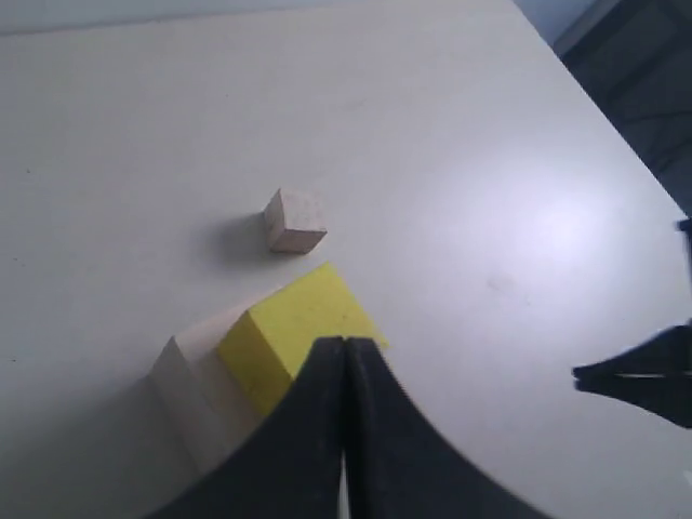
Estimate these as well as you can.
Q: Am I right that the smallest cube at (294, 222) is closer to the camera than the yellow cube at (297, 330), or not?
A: No
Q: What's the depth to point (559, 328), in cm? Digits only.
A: 56
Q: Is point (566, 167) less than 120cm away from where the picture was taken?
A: Yes
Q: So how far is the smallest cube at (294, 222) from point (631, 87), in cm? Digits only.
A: 214
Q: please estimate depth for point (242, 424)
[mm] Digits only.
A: 295
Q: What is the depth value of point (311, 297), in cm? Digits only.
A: 28
